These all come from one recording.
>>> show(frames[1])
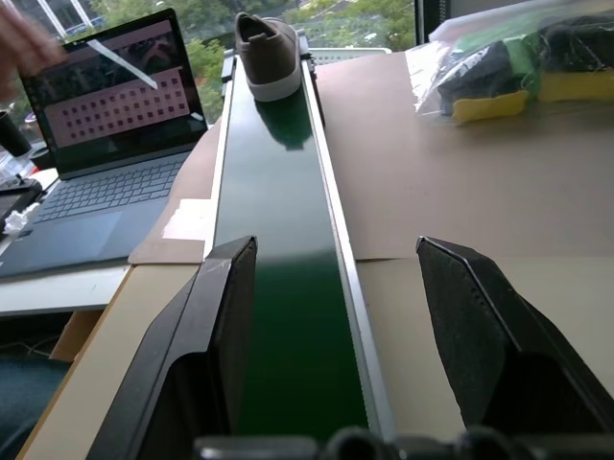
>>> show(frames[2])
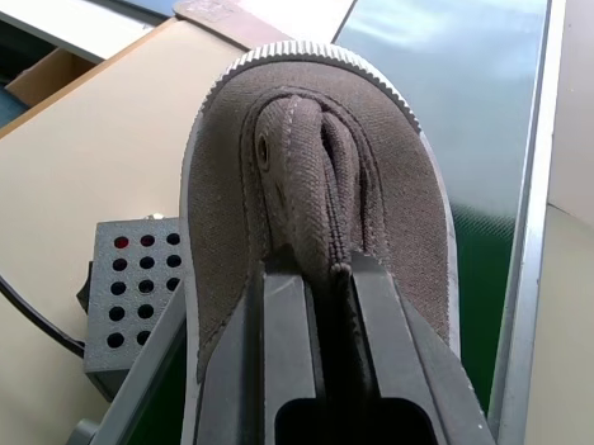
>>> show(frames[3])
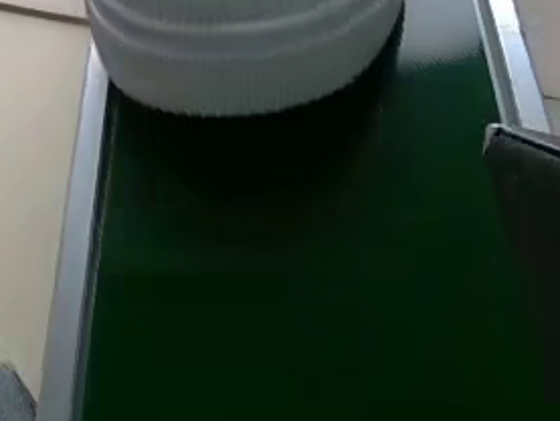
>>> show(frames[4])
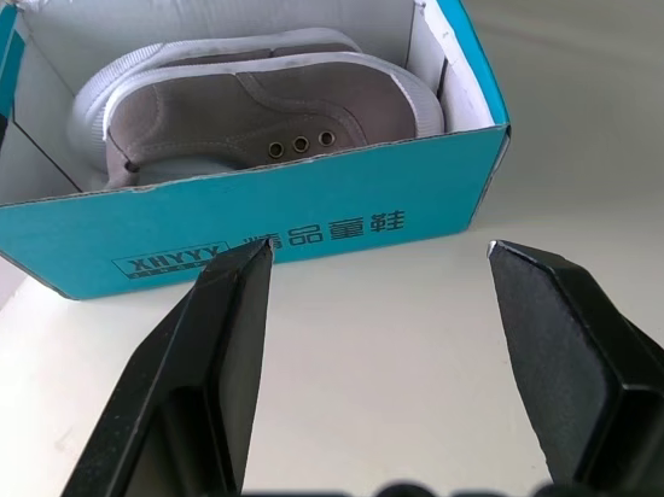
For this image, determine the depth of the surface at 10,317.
~9.4 inches
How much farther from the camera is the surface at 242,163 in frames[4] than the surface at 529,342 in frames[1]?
5.8 inches
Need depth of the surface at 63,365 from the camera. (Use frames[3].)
~5.9 inches
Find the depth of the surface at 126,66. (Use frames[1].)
~24.2 inches
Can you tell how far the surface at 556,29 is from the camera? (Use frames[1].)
~13.3 inches
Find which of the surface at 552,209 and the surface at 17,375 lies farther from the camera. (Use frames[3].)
The surface at 17,375
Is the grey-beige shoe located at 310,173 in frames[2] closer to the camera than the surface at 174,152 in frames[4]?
Yes
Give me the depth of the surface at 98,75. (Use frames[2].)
~10.1 inches
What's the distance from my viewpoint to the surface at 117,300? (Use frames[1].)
~11.8 inches
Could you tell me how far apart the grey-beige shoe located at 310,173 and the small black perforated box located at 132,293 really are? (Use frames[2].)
~3.5 inches
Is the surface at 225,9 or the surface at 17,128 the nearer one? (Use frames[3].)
The surface at 225,9
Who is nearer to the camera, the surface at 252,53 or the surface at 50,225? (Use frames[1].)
The surface at 252,53
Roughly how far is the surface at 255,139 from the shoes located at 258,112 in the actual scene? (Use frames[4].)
~0.5 inches
